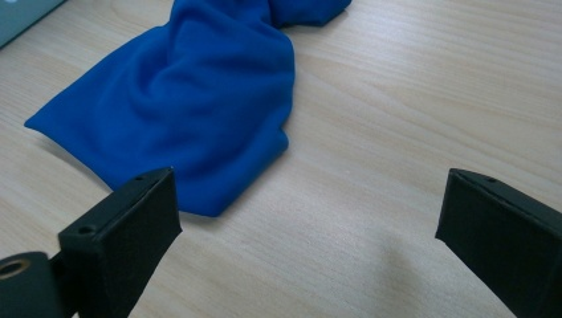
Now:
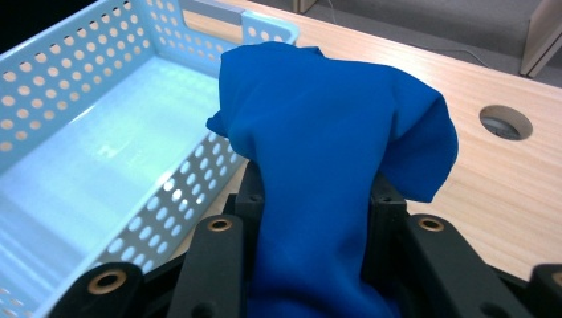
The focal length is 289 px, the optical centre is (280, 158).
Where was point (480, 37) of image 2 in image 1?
out of view
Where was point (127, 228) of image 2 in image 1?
out of view
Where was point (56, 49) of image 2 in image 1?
out of view
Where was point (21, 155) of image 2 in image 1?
out of view
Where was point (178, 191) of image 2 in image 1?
out of view
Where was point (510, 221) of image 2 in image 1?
out of view
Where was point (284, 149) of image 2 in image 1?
moved
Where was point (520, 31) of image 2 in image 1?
out of view
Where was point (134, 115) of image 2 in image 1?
out of view
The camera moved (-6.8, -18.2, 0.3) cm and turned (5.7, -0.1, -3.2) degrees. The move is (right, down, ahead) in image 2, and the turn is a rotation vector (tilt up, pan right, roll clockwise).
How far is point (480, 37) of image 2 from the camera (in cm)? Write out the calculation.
Same point in image 1: out of view, so can't triangulate
Depth ≈ 148.7 cm
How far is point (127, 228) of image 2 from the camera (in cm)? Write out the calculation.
Same point in image 1: out of view, so can't triangulate
Depth ≈ 15.9 cm
